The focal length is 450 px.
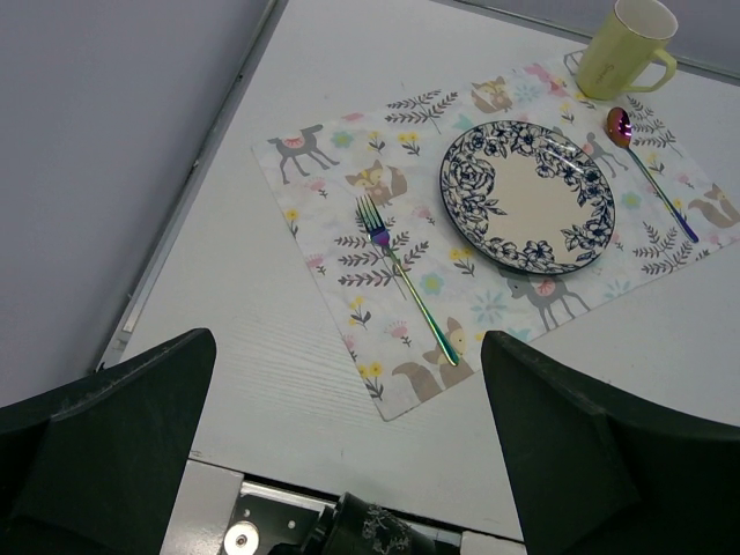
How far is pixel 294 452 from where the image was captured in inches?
16.12

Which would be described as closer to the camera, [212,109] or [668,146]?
[212,109]

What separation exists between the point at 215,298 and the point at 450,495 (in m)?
0.295

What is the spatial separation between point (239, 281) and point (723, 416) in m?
0.528

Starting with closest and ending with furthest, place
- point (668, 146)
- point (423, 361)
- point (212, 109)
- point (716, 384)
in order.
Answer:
point (423, 361)
point (716, 384)
point (212, 109)
point (668, 146)

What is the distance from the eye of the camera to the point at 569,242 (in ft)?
1.725

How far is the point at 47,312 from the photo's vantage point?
1.264 feet

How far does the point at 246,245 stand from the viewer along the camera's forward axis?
1.590 ft

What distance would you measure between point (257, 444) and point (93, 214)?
259 millimetres

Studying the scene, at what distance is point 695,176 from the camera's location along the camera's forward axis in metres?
0.601

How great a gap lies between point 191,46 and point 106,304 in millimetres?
300

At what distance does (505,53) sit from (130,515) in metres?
0.726

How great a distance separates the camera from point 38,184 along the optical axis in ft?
1.118

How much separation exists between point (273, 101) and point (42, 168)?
0.300 m

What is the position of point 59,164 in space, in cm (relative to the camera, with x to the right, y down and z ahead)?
(-24.3, -9.6, 35.6)

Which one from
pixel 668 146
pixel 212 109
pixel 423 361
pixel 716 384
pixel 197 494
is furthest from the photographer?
pixel 668 146

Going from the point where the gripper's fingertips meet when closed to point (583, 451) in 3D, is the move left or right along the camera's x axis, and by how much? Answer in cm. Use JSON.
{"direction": "right", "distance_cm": 4.6}

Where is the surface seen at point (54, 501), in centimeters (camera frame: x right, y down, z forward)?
(-5.0, 3.5, 7.2)

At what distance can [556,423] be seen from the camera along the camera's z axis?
94 mm

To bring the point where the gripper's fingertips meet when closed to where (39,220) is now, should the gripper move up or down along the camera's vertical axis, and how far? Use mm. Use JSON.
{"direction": "up", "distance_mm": 68}

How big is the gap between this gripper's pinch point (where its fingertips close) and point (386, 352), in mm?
311

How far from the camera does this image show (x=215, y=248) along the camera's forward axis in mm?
480

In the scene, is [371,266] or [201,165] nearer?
[371,266]

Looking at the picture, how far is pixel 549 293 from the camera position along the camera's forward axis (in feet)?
1.646

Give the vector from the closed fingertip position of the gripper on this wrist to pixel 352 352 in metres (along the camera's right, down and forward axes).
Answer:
(-0.007, 0.050, 0.302)

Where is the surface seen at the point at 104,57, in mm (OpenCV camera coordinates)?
(-219, -191, 375)

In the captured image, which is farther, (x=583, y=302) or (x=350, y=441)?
(x=583, y=302)
